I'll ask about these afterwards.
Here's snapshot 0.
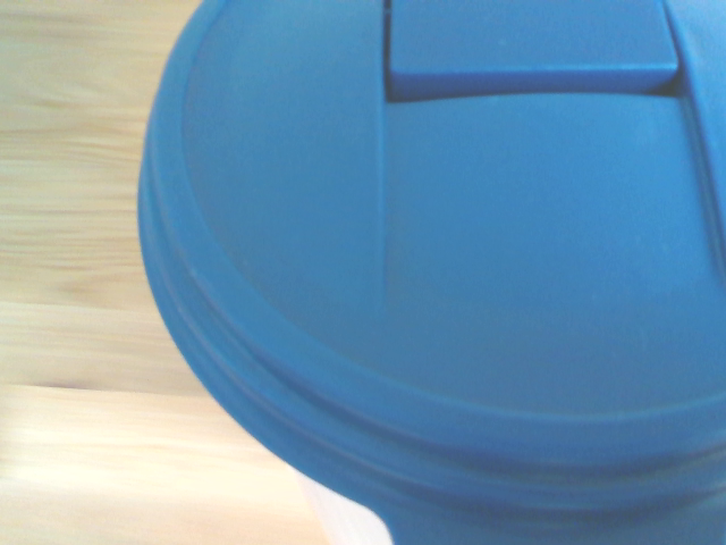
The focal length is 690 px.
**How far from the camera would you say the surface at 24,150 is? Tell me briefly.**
That's 434 millimetres.

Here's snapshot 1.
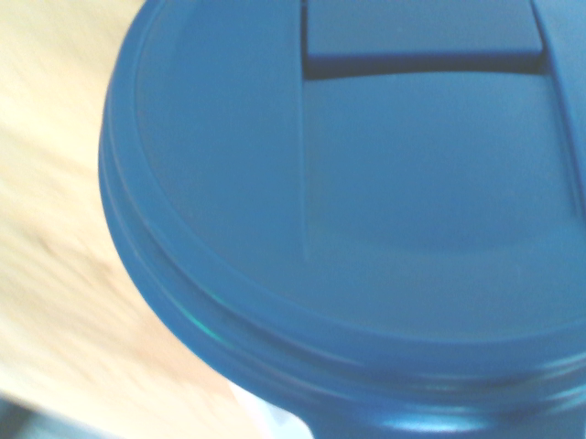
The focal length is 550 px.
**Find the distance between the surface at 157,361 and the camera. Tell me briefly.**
It's about 368 millimetres away.

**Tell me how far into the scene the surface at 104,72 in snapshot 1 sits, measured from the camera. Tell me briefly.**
Approximately 355 millimetres.

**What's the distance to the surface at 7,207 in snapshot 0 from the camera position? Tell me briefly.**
Roughly 418 millimetres.

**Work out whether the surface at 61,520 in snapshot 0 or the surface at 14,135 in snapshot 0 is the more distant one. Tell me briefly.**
That's the surface at 14,135 in snapshot 0.

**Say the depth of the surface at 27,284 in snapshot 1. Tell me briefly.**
358 millimetres.

